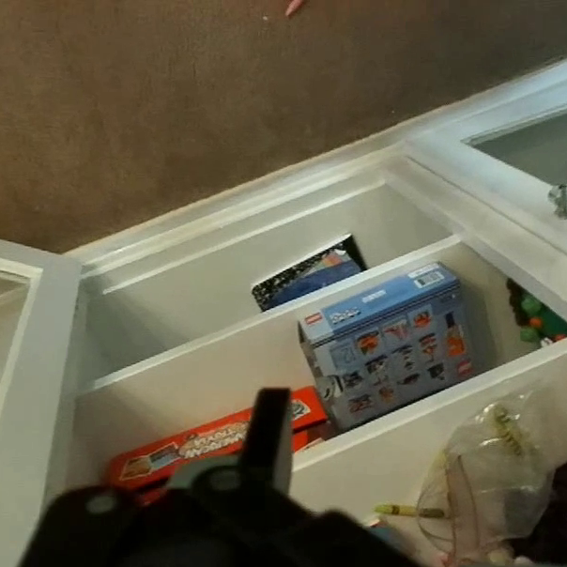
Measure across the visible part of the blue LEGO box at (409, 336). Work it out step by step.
Actual span ≈ 19.5 cm
Edges: (316, 376), (465, 313)
Span in pixels = √((465 − 316)² + (376 − 313)²) = 162 px
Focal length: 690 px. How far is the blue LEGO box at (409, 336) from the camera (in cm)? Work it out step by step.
Distance from the camera = focal length × actual span / span in pixels = 690 × 19.5 / 162 = 83.1 cm
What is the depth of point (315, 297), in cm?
84.0
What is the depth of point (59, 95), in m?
1.016
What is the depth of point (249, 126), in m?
1.113
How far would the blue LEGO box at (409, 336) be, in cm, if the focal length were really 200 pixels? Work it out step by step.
Distance from the camera = focal length × actual span / span in pixels = 200 × 19.5 / 162 = 24.1 cm
